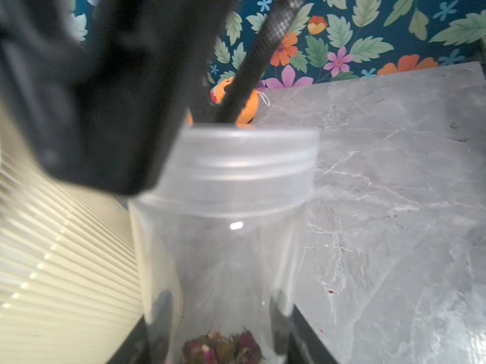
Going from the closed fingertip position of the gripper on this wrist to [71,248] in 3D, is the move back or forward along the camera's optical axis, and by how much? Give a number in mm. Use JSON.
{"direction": "forward", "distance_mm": 59}

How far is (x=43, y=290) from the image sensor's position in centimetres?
13.5

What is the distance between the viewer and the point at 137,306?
0.221m

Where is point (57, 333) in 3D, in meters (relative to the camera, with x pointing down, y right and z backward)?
(0.114, -0.150, -0.150)

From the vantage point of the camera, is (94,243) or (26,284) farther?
(94,243)

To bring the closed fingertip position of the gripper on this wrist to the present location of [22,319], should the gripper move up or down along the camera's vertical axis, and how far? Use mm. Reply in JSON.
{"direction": "down", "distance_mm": 40}

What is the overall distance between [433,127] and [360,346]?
314mm

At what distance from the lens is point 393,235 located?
26.1cm

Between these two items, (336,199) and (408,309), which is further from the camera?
(336,199)

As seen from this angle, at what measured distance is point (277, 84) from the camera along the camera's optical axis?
0.587 metres

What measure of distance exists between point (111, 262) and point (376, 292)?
10.97 inches

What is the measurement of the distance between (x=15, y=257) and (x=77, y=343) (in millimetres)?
101

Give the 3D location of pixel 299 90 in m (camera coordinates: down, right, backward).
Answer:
(-0.205, 0.134, -0.504)

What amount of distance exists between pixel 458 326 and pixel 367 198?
0.464ft

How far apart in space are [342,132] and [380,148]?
6.7 cm

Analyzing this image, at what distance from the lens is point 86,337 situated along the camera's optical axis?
172mm

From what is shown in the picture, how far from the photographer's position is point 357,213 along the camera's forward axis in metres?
0.288

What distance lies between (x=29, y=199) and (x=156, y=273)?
0.150 metres

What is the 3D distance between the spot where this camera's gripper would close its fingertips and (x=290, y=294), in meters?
0.185

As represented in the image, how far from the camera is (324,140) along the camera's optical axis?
1.276ft

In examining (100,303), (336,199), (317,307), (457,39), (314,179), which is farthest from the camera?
(457,39)

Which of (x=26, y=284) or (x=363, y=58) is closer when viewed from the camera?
(x=26, y=284)

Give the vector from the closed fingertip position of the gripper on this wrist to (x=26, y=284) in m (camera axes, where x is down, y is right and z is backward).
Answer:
(0.015, -0.140, -0.031)

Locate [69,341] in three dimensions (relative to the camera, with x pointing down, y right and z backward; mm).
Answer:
(127, -149, -159)

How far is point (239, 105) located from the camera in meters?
0.070

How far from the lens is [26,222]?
0.414 ft

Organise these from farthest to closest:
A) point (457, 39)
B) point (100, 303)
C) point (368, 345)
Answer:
1. point (457, 39)
2. point (368, 345)
3. point (100, 303)
